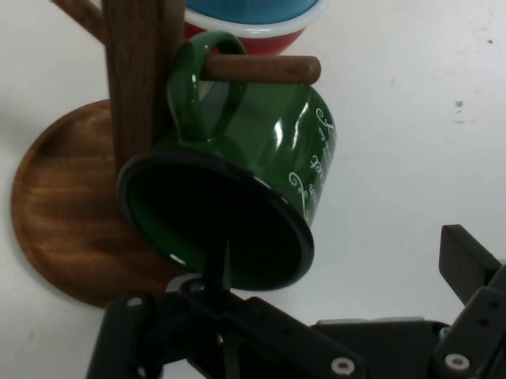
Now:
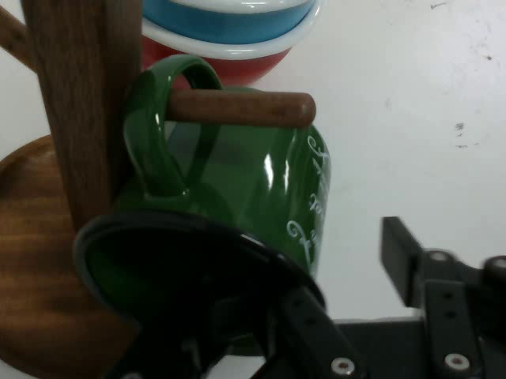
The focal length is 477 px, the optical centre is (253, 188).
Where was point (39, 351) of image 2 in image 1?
[87, 283]
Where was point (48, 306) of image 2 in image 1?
[94, 247]
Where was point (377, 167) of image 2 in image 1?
[381, 140]
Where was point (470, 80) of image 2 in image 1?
[471, 63]
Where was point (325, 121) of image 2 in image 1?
[334, 97]
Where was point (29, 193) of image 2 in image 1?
[75, 152]
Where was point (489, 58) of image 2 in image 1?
[490, 41]
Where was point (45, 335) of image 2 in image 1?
[92, 270]
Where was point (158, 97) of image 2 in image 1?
[199, 61]
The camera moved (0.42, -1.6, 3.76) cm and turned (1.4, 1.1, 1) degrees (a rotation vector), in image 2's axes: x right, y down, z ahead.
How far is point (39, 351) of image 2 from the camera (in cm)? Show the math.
Same point in image 1: (87, 283)
Lens distortion: small
With the camera's turn undone = (87, 283) rotated by (-1.4, -1.1, -1) degrees = (78, 299)
Shift in y = 299 - 351 = -52 px
Pixels from centre = 299 - 188 = 111 px
Depth = (focal length * move down - pixels from centre * move ahead) / shift = (477 * (-1.6) - 111 * 3.76) / (-52) = (-763.2 - 417.36) / (-52) = -1180.56 / (-52) = 22.7 cm
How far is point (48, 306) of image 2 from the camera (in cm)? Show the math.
Same point in image 1: (94, 247)
Lens distortion: small
With the camera's turn undone = (94, 247) rotated by (-1.4, -1.1, -1) degrees = (84, 262)
Shift in y = 262 - 306 = -44 px
Pixels from centre = 262 - 188 = 74 px
Depth = (focal length * move down - pixels from centre * move ahead) / shift = (477 * (-1.6) - 74 * 3.76) / (-44) = (-763.2 - 278.24) / (-44) = -1041.44 / (-44) = 23.7 cm
